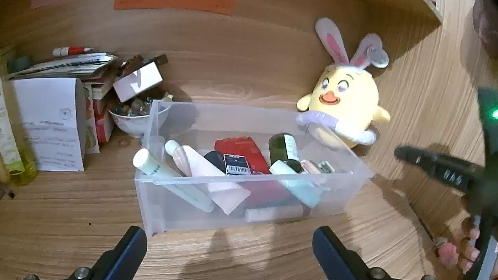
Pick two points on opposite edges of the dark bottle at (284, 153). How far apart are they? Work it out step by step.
Physical span ~ 3.8 cm
Endpoints: (270, 157), (297, 151)
Span in the image = sqrt((297 - 270)**2 + (157 - 151)**2) = 28 px
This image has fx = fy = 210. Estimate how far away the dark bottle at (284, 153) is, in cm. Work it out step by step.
Distance = focal length * physical span / span in the image = 210 * 3.8 / 28 = 28.5 cm
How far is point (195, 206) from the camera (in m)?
0.184
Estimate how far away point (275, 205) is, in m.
0.211
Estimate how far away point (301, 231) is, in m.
0.233
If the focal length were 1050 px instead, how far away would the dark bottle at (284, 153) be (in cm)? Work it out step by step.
Distance = focal length * physical span / span in the image = 1050 * 3.8 / 28 = 142.5 cm
